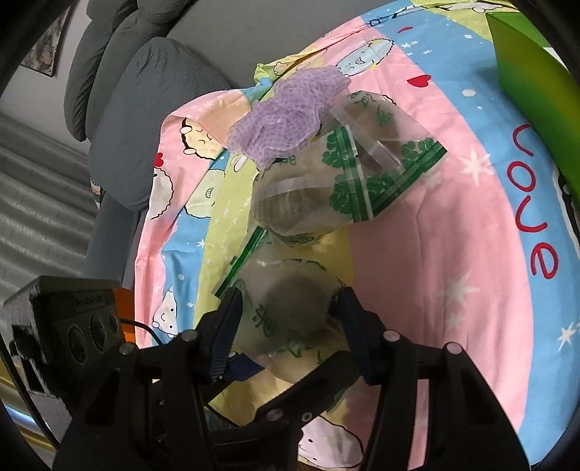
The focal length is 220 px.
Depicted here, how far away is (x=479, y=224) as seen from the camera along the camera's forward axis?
91 mm

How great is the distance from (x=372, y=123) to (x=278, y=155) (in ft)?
0.21

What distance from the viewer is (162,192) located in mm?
346

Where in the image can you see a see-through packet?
(290, 319)

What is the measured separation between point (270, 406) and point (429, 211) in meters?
0.13

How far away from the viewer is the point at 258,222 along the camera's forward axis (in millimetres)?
141

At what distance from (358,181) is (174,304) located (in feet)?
1.01

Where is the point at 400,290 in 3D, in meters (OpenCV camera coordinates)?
(0.062, 0.031, 0.115)

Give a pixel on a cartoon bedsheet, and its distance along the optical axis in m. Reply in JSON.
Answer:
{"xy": [472, 254], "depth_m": 0.090}

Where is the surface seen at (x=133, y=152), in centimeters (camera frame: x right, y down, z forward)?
(-42.0, -22.3, 45.4)

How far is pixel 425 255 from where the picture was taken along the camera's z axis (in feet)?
0.36

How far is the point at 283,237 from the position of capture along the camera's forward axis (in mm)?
137

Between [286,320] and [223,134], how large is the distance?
1.285 feet

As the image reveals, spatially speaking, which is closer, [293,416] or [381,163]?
[293,416]

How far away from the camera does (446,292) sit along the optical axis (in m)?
0.09

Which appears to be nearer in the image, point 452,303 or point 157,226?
point 452,303

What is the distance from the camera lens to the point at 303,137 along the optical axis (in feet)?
0.43

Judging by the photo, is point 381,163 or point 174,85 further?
point 174,85

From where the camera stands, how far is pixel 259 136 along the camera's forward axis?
0.542 feet
